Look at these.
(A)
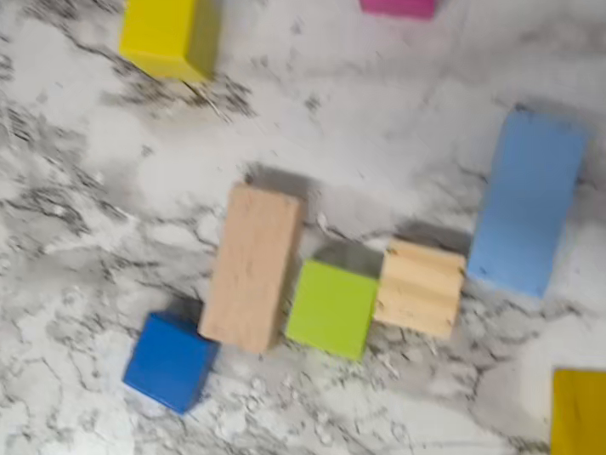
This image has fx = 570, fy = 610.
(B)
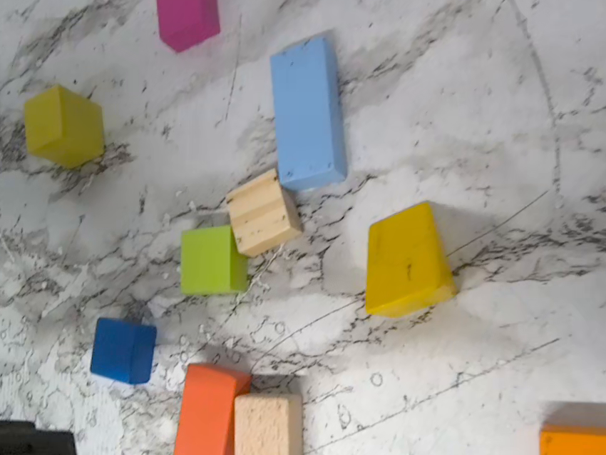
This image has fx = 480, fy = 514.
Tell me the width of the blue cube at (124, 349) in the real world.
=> 3.3 centimetres
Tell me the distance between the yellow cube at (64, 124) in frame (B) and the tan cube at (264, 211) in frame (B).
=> 13.3 centimetres
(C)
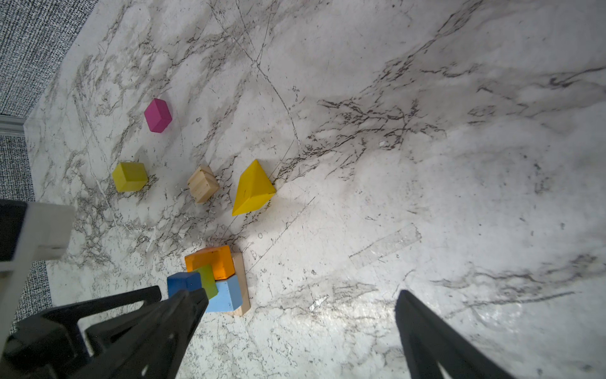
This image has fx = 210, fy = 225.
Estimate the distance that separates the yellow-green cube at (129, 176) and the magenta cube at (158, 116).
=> 9.4 centimetres
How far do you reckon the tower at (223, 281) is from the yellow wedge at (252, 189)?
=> 9.9 centimetres
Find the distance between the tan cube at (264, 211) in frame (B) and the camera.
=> 22.6 centimetres
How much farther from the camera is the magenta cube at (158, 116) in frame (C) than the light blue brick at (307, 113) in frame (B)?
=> 5.5 centimetres
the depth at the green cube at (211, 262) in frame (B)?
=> 23.4 centimetres
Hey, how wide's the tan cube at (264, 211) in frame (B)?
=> 3.3 centimetres
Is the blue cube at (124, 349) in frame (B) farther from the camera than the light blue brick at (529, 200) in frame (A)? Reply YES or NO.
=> YES
